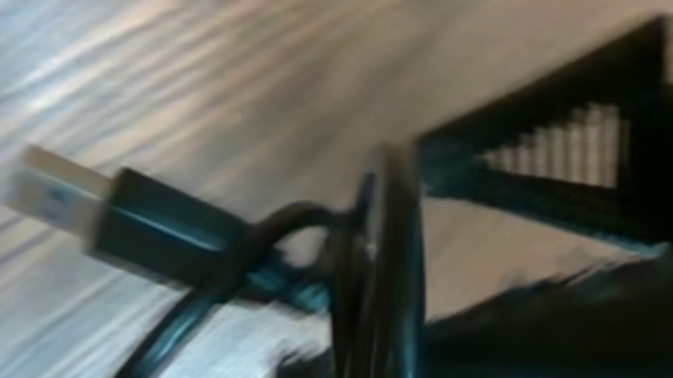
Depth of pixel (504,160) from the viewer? 7.7 in
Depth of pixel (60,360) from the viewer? 9.7 in
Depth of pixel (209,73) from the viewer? 10.4 in
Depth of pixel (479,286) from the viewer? 13.9 in
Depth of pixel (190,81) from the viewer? 10.3 in
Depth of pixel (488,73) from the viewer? 13.4 in
